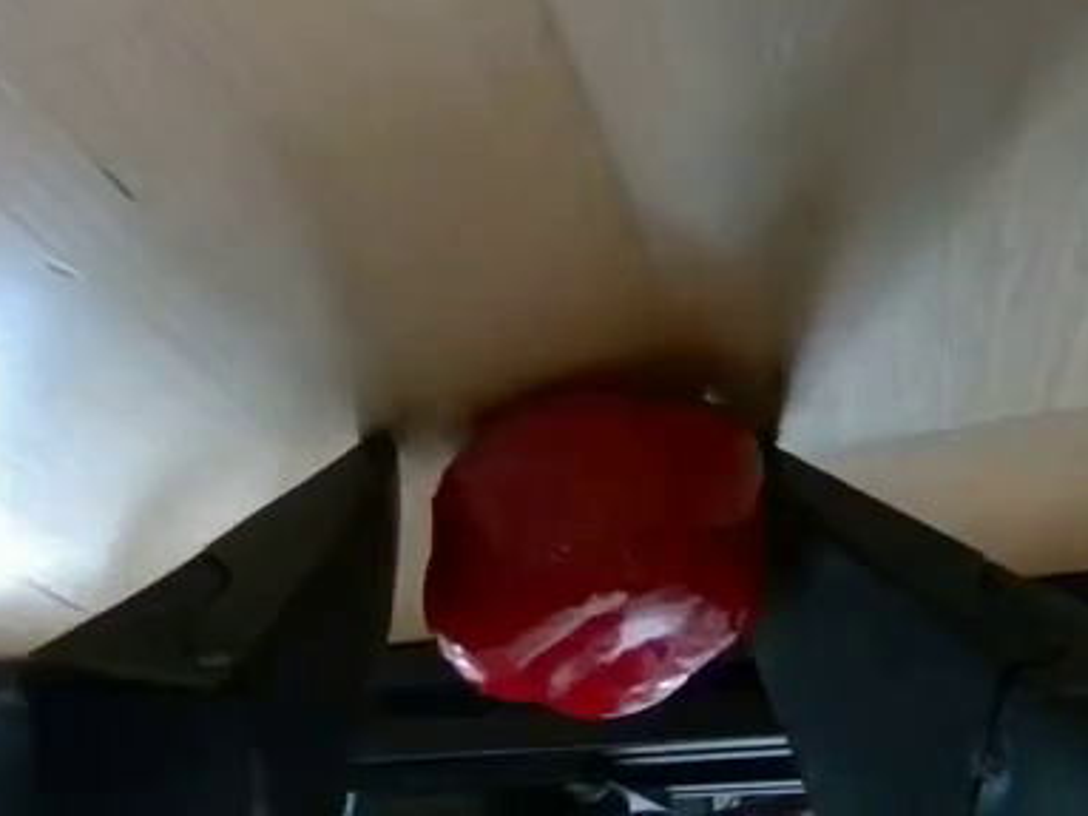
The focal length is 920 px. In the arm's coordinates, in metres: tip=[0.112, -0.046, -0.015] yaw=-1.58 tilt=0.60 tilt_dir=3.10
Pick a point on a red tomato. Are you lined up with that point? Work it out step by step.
Red tomato: pixel (592, 575)
Spot straight below the gripper: (576, 474)
Gap right in the image ≈ 0.000 m
Gap up in the image ≈ 0.016 m (measured in the arm's xy plane; from this camera angle, the point appears below the landing spot)
Image right, in the arm's axes = (cos(yaw), sin(yaw)) = (cos(-1.58), sin(-1.58)) = (-0.009, -1.000)
Image up, in the arm's axes = (-sin(yaw), cos(yaw)) = (1.000, -0.009)
Move = gap right × image right + gap up × image up = 0.000 × (-0.009, -1.000) + 0.016 × (1.000, -0.009) = (0.016, 0.000) m
Target = tip + move = (0.112, -0.046) + (0.016, 0.000) = (0.128, -0.046) m
Length of the move = √(0.016² + 0.000²) = 0.016 m
Lined up (within 0.02 m)? 0.016 < 0.02, so yes
